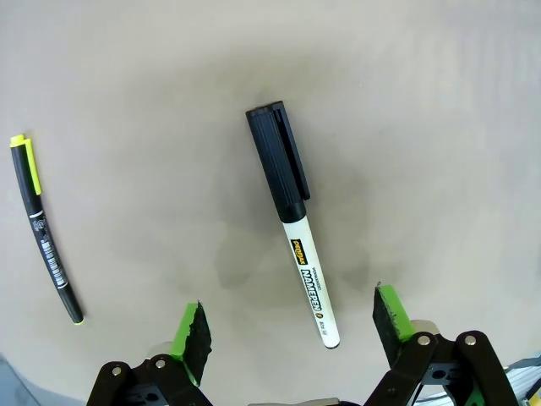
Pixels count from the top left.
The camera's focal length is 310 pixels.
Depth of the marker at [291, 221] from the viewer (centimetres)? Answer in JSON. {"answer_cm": 13.4}
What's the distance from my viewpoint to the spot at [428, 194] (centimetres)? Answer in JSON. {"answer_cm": 13.4}
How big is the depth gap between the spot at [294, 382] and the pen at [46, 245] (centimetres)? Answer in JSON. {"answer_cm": 4.1}
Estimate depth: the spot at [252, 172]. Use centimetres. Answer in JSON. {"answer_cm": 13.5}
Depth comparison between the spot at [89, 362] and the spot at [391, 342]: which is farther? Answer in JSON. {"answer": "spot at [89, 362]"}
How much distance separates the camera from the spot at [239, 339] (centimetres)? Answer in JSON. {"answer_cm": 17.7}
